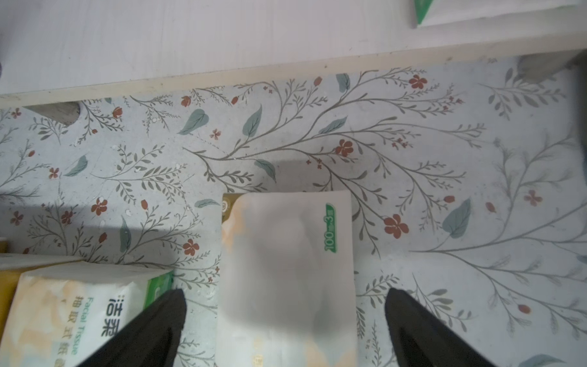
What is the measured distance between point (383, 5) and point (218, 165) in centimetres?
17.6

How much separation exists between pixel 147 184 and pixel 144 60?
0.108m

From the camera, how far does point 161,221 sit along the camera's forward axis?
20.4cm

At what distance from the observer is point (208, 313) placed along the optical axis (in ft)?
0.614

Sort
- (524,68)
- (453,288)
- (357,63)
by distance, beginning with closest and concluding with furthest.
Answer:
(357,63)
(453,288)
(524,68)

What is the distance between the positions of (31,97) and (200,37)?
0.491 feet

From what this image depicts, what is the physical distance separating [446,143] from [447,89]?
4.9 cm

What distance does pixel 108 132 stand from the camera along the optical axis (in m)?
0.224

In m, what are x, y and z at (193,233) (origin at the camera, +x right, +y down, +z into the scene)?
(-0.094, 0.043, 0.200)

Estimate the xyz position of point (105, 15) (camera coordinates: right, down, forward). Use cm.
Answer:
(-15.2, -12.7, 16.7)

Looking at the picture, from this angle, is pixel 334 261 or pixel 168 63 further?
pixel 168 63

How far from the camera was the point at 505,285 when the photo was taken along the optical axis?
0.176m

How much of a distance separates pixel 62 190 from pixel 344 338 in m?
0.295

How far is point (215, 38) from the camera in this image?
15.6 centimetres

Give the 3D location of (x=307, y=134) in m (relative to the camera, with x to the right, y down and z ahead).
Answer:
(0.013, -0.043, 0.208)

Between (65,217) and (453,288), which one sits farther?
(65,217)

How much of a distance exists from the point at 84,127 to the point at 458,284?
15.16 inches

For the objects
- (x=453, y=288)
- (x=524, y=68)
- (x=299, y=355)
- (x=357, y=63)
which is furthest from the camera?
(x=524, y=68)

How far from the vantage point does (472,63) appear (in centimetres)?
20.8

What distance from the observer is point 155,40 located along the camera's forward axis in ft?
0.523

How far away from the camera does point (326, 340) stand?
0.125 m

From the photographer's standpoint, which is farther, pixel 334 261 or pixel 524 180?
pixel 524 180

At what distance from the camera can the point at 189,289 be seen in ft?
0.629
